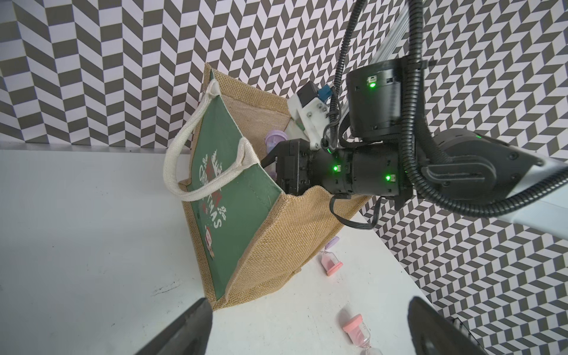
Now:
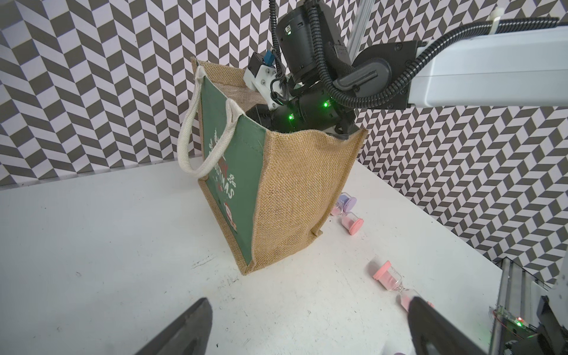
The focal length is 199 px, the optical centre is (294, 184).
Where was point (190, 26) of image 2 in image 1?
[209, 21]
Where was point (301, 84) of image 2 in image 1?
moved
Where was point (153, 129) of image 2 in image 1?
[137, 113]
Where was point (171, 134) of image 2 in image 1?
[157, 123]
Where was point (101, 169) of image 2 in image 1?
[59, 143]
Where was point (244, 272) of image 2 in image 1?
[212, 308]
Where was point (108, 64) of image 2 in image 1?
[100, 34]
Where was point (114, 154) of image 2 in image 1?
[81, 130]
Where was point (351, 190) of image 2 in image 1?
hidden
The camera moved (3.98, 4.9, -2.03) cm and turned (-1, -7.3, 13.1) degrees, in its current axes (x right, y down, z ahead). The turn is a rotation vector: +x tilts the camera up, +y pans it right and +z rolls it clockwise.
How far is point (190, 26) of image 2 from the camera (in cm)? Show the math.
Same point in image 1: (209, 21)
Lens distortion: small, but non-square pixels can throw off triangulation
Depth ≈ 39.2 cm
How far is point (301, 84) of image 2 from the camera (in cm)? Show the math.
Same point in image 1: it moved, so can't triangulate
Depth ≈ 25.4 cm
